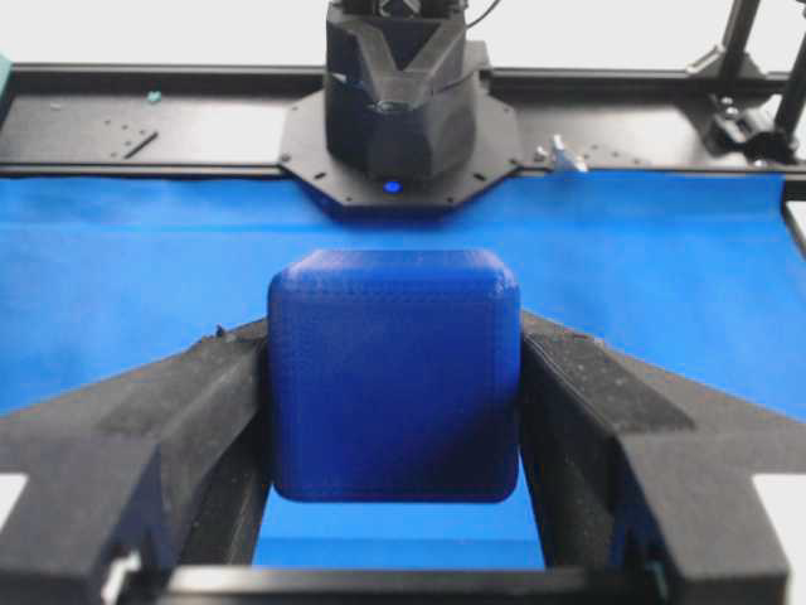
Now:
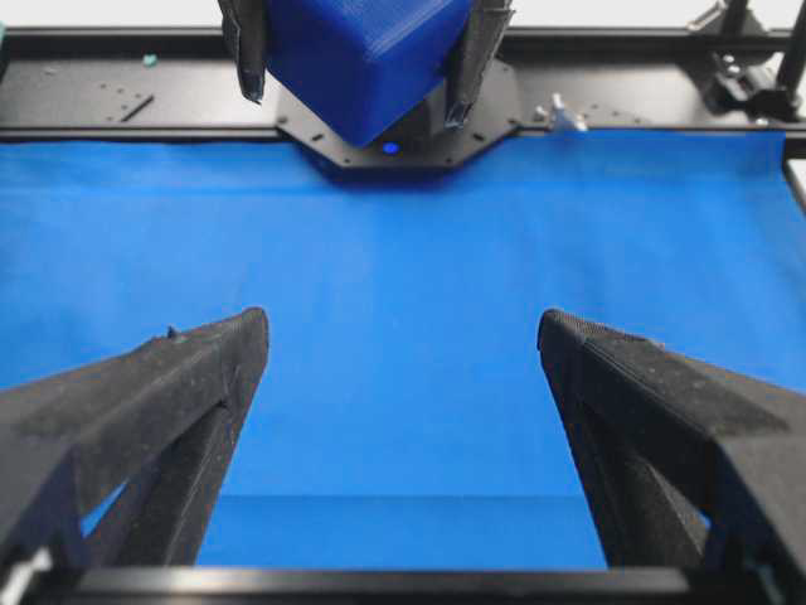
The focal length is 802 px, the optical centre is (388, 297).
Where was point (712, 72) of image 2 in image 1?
[711, 114]
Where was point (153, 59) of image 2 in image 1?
[157, 96]
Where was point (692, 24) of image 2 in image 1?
[690, 67]
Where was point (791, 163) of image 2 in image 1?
[790, 205]
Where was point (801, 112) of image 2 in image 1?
[799, 154]
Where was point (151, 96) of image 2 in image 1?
[155, 133]
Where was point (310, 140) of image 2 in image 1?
[312, 178]
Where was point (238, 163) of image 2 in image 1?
[240, 200]
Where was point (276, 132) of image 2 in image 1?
[278, 170]
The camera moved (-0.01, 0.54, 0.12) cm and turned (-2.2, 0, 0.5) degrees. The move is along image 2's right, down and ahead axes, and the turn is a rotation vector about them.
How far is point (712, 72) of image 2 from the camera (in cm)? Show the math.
Same point in image 1: (711, 114)
Lens distortion: small
Without the rotation = (711, 114) rotated by (2.2, 0, -0.5) degrees = (712, 78)
Disparity in y = 78 − 72 = 6 px, too small to triangulate
Depth ≈ 74.9 cm
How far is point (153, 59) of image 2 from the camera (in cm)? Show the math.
Same point in image 1: (157, 96)
Lens distortion: small
Without the rotation = (157, 96) rotated by (2.2, 0, -0.5) degrees = (153, 65)
Disparity in y = 65 − 59 = 6 px, too small to triangulate
Depth ≈ 76.5 cm
